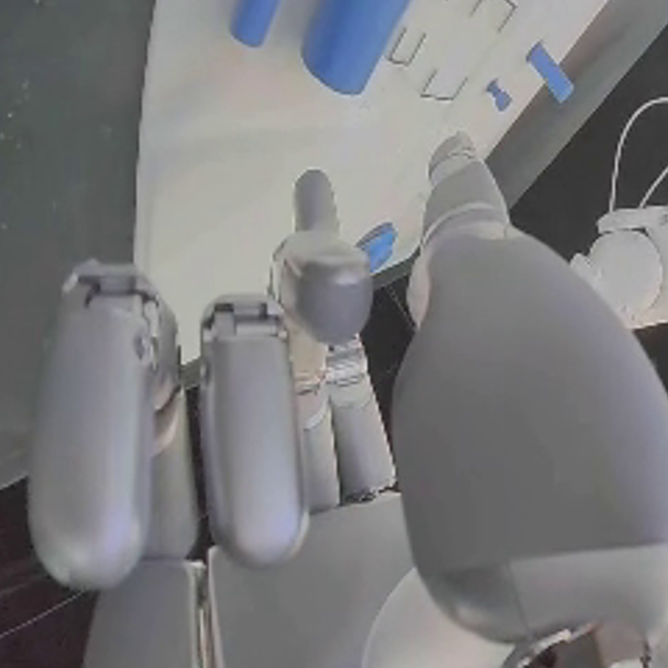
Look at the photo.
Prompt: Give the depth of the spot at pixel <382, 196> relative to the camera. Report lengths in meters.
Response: Approximately 0.321 meters

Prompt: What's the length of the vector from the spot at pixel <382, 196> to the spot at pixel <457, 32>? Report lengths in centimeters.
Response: Approximately 15.8 centimeters

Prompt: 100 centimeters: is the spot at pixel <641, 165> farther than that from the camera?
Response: No

